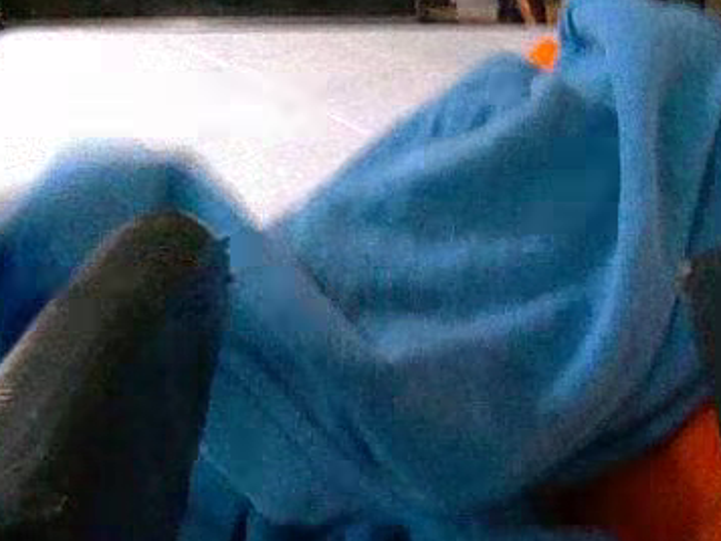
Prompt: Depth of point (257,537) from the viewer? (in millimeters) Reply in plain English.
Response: Looks like 155 millimeters.

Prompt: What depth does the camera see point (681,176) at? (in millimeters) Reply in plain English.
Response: Roughly 160 millimeters from the viewpoint.

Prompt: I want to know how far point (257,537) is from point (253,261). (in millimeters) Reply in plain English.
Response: I'd say 55 millimeters.

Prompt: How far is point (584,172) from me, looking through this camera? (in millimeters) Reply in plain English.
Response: About 159 millimeters.

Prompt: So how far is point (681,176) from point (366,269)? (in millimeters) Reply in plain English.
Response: Looks like 67 millimeters.

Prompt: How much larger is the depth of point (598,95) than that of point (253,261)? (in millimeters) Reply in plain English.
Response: Just about 34 millimeters.

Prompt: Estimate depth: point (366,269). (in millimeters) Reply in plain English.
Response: The camera is 144 millimeters from point (366,269).

